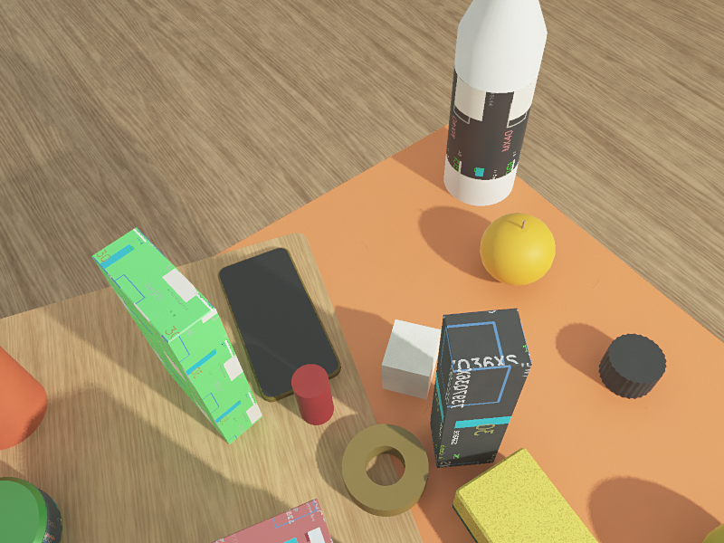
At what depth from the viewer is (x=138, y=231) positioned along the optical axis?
1.451 feet

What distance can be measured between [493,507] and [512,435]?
3.32 inches

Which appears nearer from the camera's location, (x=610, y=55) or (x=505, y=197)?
(x=505, y=197)

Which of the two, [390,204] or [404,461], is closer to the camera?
[404,461]

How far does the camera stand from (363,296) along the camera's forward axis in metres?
0.617

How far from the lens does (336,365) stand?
0.566m

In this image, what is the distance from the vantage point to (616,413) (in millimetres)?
539

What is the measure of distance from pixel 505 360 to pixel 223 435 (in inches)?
10.26

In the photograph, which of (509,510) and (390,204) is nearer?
(509,510)

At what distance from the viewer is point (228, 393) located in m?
0.482

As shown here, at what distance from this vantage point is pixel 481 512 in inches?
18.05

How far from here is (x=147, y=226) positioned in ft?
5.661

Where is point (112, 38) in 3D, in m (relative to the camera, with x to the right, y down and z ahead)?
(-0.878, -0.821, 2.231)

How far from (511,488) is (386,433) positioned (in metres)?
0.106

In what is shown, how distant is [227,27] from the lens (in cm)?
224.0

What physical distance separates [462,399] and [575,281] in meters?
0.265

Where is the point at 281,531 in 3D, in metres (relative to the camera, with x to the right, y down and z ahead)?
(-0.043, 0.139, 0.339)

